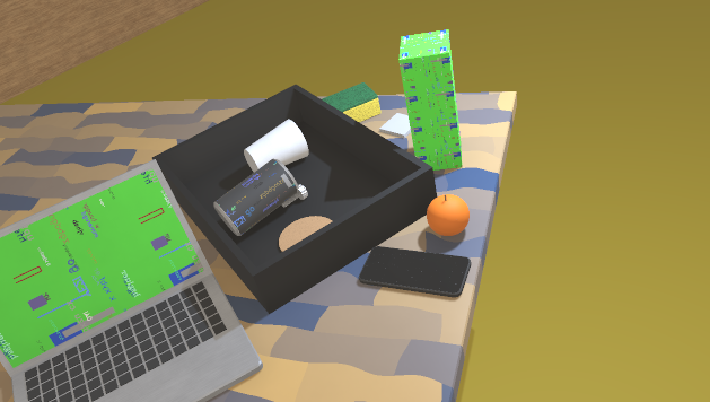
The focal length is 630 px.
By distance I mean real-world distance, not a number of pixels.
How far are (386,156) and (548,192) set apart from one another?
1.42 meters

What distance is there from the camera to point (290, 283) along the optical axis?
84.6 cm

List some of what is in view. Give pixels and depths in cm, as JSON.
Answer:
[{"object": "sponge", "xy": [356, 102], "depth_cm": 116.0}, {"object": "laptop", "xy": [101, 321], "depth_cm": 87.0}, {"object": "phone", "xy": [415, 271], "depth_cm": 84.5}, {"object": "box", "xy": [431, 98], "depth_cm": 93.8}]

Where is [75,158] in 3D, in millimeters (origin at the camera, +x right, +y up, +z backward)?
(-583, 88, -1298)

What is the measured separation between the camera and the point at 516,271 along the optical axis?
6.558 feet

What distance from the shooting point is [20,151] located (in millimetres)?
1372

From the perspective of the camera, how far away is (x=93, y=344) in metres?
0.85

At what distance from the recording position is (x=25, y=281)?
2.706 ft

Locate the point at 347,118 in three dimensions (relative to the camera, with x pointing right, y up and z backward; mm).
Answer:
(-13, 139, -1056)

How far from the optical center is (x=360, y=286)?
0.86m

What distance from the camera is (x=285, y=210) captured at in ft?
3.33

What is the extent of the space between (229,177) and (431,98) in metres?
0.40

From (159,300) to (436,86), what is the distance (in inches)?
19.93

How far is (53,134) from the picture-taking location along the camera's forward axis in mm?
1404

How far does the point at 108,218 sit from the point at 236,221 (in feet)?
0.60

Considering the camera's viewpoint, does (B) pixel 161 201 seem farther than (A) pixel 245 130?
No
